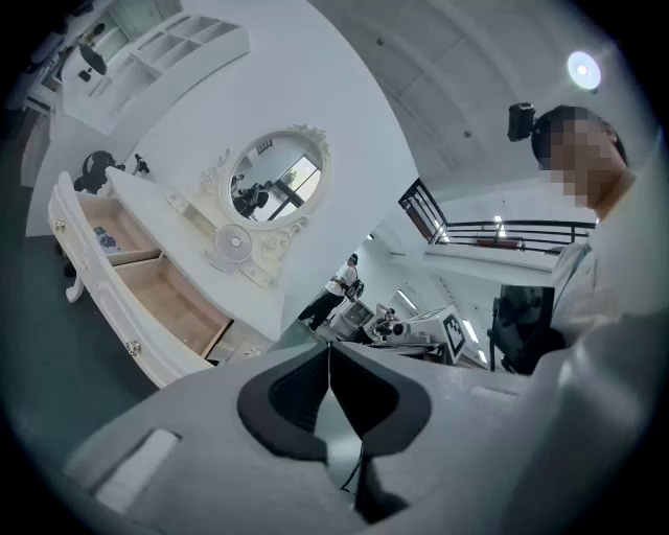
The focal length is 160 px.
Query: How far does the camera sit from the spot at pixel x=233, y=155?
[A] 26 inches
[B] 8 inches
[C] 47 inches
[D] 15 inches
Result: A
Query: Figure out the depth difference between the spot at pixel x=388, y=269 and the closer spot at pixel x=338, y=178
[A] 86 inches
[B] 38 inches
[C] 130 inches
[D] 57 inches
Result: C
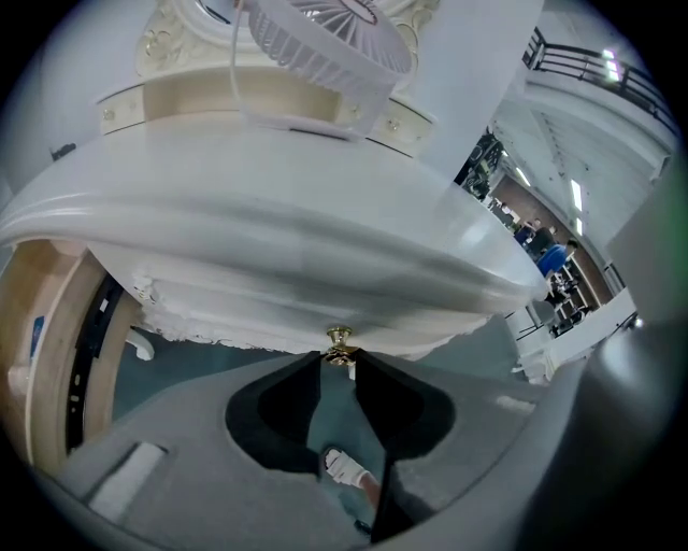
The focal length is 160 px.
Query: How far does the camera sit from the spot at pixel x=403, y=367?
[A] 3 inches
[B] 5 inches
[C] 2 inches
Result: A
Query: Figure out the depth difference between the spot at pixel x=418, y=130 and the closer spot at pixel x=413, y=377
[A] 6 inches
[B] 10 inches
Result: A
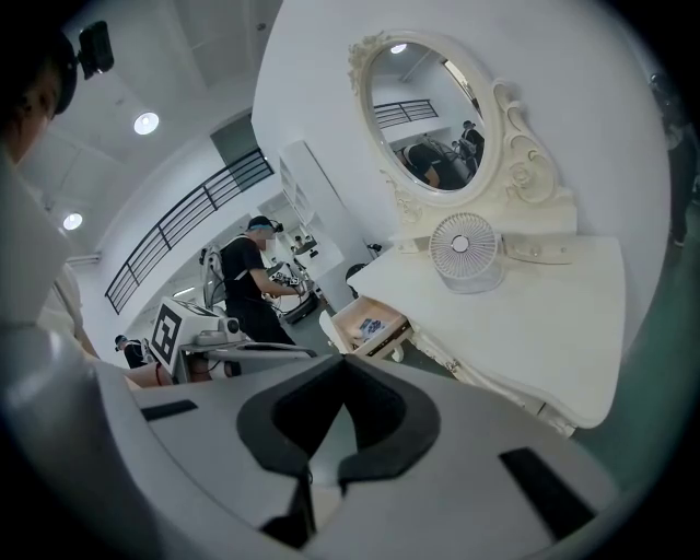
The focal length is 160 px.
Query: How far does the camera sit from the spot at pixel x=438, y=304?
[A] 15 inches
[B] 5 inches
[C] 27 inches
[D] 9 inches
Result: A
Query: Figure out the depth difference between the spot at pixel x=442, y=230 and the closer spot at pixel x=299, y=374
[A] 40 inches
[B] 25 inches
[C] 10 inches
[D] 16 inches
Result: C
